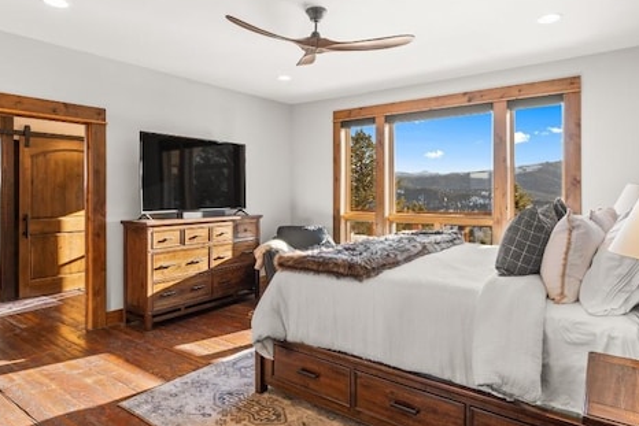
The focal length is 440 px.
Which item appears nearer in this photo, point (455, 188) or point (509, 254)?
point (509, 254)

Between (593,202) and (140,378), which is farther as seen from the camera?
(593,202)

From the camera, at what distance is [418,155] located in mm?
5251

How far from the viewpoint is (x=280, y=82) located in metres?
4.93

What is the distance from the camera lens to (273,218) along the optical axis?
19.7ft

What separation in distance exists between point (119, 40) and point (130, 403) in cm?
275

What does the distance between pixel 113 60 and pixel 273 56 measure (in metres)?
1.55

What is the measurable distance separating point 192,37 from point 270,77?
132cm

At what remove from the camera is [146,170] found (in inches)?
169

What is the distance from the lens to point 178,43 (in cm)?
363

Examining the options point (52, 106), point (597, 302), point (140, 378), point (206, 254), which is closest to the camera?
point (597, 302)

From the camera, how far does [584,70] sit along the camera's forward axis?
3947mm

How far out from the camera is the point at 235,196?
17.0 feet

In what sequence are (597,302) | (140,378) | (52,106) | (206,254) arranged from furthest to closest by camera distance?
(206,254) > (52,106) > (140,378) > (597,302)

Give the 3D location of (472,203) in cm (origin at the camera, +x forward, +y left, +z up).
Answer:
(486, -171, 11)

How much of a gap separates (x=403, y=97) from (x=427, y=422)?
12.5 feet

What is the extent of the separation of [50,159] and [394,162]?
14.5 ft

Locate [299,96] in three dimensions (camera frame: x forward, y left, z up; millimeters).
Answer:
(5659, 257, 1534)

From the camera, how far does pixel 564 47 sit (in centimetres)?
367

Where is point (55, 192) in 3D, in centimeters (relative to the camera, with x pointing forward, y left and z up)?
(579, 344, 28)

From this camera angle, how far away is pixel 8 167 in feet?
17.8

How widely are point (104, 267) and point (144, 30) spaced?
2213mm

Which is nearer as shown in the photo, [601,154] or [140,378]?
[140,378]
